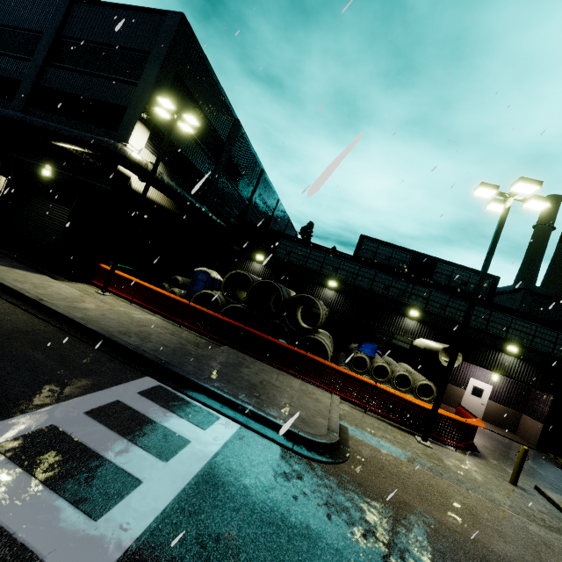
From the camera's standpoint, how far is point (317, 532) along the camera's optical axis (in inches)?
177

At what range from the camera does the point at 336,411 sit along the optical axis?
31.6 ft

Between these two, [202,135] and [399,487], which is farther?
[202,135]

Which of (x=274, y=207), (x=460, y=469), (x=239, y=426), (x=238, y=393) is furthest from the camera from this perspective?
(x=274, y=207)

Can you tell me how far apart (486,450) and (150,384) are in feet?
48.0

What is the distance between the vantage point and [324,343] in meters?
13.6

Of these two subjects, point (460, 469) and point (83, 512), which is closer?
point (83, 512)

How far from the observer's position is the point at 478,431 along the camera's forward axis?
52.3 feet

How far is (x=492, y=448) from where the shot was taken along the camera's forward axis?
1346cm

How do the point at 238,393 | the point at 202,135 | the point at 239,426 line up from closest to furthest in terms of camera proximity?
the point at 239,426, the point at 238,393, the point at 202,135

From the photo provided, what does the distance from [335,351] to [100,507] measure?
18.0 m

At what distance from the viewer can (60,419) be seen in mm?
4789

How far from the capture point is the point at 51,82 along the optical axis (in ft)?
53.9

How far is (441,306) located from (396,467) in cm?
1438

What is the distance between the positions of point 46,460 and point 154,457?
1500 mm

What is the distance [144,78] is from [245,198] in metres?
15.2

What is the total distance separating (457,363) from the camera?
14023 mm

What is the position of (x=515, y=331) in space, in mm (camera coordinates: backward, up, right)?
(-18312, -3291, 15308)

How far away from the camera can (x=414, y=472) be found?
7.94 metres

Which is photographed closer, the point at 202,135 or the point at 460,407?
the point at 460,407

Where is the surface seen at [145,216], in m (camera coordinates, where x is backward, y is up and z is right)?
(-17.47, 4.01, -8.43)

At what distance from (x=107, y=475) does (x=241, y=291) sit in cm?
1592

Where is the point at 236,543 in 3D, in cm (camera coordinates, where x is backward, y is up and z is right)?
(-379, -354, -60)
